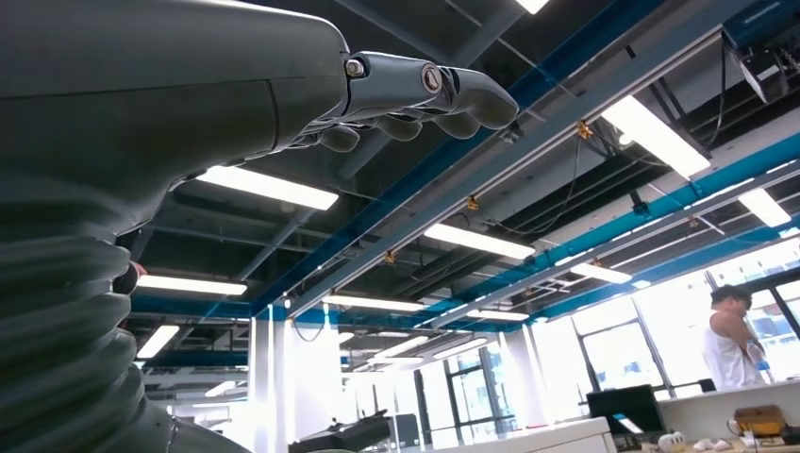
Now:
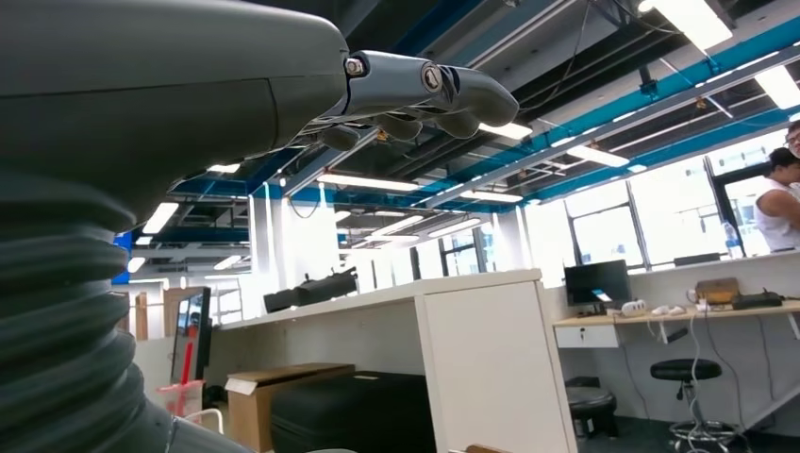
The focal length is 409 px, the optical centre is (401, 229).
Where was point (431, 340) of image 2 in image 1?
out of view
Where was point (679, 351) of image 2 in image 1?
out of view
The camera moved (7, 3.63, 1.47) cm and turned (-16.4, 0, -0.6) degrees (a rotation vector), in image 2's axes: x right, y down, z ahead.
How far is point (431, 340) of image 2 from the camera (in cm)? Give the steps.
In image 1: out of view, so can't triangulate
Depth by eye ≈ 40.9 cm
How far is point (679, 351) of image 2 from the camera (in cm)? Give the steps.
In image 1: out of view, so can't triangulate
Depth by eye ≈ 228.0 cm
